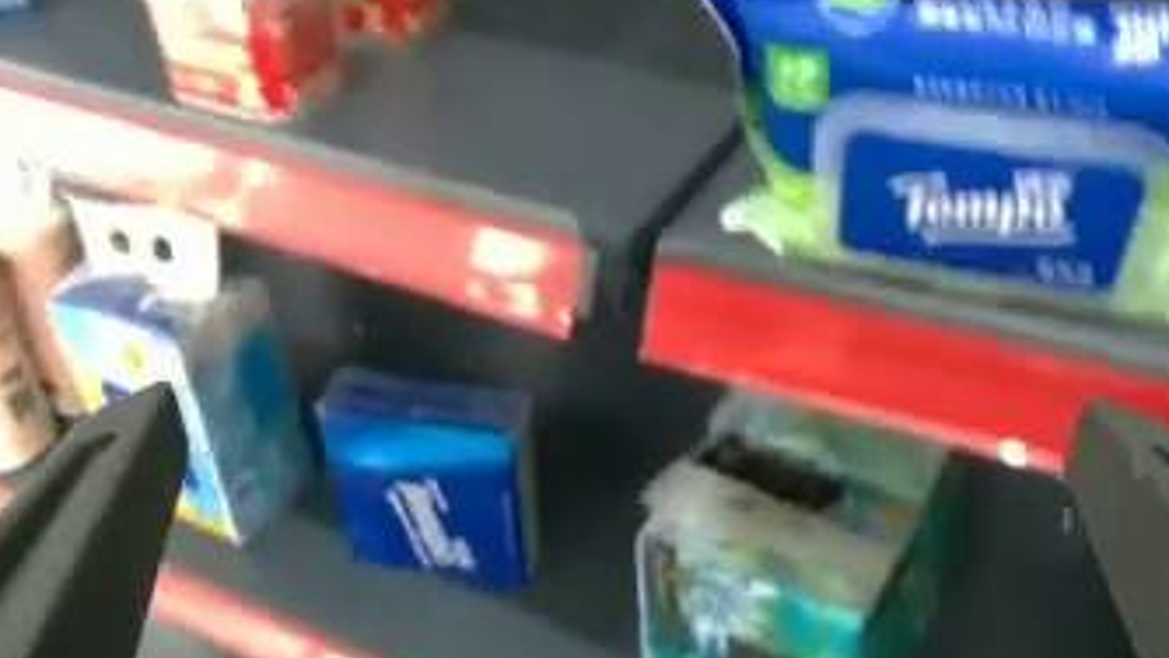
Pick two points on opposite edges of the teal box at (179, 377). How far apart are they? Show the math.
Physical size: about 18.9 cm
Edges: (148, 277), (229, 538)
Size in the image = sqrt((229 - 148)^2 + (538 - 277)^2) = 273 px
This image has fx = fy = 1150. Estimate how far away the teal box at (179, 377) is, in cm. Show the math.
Distance = focal length * physical size / size in the image = 1150 * 18.9 / 273 = 79.6 cm
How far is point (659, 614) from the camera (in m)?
0.630
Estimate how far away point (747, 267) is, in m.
0.423
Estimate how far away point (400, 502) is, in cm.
75.9
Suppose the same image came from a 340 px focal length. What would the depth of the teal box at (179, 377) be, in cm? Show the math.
Distance = focal length * physical size / size in the image = 340 * 18.9 / 273 = 23.5 cm
